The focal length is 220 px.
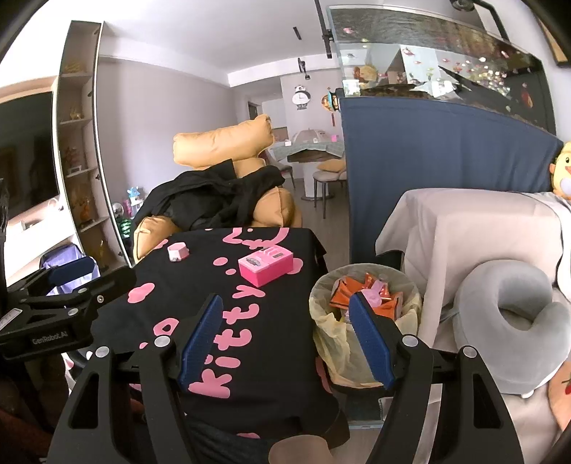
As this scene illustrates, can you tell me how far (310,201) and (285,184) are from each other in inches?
46.77

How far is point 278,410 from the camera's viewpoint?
0.705ft

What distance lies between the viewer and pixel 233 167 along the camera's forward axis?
1.244m

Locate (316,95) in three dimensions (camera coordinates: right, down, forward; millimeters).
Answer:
(621, -2802, 3934)

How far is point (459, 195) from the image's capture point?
39.5 cm

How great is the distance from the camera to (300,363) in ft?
0.948

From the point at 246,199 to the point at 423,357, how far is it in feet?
2.772

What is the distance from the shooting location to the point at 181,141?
1.218 metres

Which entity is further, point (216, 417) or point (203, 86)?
point (203, 86)

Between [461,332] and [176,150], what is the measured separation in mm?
1535

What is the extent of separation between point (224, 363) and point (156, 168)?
9.433ft

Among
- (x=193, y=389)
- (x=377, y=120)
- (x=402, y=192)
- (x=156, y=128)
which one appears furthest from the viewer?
(x=156, y=128)

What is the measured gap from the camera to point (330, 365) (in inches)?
11.87

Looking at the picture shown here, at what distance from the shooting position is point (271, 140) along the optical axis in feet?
4.209

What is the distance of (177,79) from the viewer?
2613mm

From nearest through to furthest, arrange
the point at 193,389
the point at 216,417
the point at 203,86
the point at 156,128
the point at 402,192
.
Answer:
the point at 216,417
the point at 193,389
the point at 402,192
the point at 156,128
the point at 203,86

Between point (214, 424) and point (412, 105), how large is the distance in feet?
2.586

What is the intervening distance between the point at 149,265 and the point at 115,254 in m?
1.737

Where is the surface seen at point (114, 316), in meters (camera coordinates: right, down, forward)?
(-0.389, 0.188, 0.370)

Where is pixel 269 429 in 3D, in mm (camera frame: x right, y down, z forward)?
(-20, 242, 195)

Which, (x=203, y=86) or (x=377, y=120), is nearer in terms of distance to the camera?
(x=377, y=120)

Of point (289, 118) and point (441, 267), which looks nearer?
point (441, 267)

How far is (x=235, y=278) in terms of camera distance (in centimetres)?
51.2
